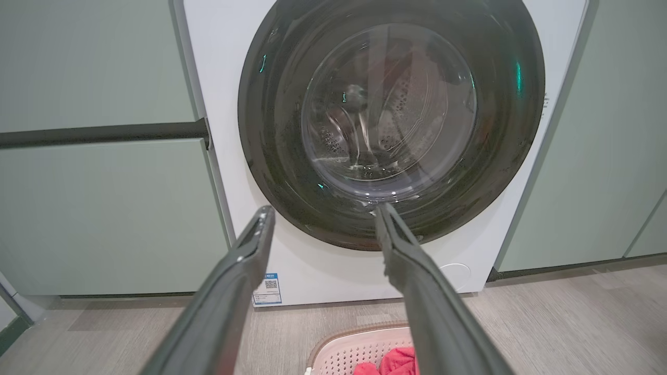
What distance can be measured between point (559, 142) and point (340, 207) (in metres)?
0.458

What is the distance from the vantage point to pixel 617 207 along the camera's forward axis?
594 mm

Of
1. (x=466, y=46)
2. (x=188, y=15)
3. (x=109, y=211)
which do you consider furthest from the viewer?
(x=109, y=211)

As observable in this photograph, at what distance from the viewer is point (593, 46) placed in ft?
1.365

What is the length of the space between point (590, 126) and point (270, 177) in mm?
630

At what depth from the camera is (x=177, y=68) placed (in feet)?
1.243

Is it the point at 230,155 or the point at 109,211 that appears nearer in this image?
the point at 230,155

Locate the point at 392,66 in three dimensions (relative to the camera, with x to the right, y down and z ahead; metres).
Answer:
(0.098, -0.187, 0.415)

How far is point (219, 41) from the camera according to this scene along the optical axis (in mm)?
359

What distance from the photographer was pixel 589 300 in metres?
0.666

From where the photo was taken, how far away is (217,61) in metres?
0.371

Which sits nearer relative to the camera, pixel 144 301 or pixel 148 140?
pixel 148 140

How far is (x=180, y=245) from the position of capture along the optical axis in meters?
0.540

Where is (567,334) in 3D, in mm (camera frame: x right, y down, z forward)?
(569, 374, 585)

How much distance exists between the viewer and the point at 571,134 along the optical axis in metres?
0.489

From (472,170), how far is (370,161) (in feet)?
0.617

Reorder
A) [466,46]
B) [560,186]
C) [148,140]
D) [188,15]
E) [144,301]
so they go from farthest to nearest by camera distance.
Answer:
[144,301]
[560,186]
[148,140]
[466,46]
[188,15]

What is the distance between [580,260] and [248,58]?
3.086 ft

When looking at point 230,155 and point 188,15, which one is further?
point 230,155

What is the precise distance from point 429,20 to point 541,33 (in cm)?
19.6

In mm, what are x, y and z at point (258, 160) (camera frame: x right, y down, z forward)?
(-124, -33, 425)

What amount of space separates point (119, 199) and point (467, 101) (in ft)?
2.186

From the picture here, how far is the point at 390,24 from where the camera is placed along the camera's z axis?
37.2 cm
